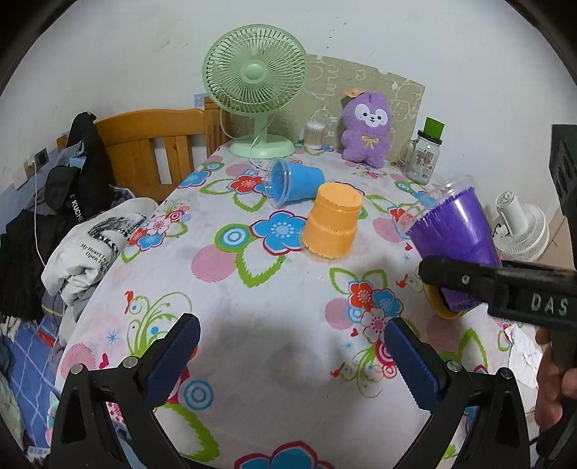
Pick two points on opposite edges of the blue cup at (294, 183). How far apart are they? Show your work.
True span ≈ 6.0 cm
Edge pixels: (290, 201), (299, 163)
Span in the image = √((299 - 290)² + (201 - 163)²) = 39 px
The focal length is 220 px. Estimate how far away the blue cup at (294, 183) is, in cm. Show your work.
Depth = focal length · true span / span in the image = 220 · 6.0 / 39 = 33.8 cm
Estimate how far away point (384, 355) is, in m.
0.187
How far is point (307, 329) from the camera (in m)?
0.204
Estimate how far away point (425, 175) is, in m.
0.485
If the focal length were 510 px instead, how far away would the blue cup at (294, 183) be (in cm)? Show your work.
Depth = focal length · true span / span in the image = 510 · 6.0 / 39 = 78.5 cm
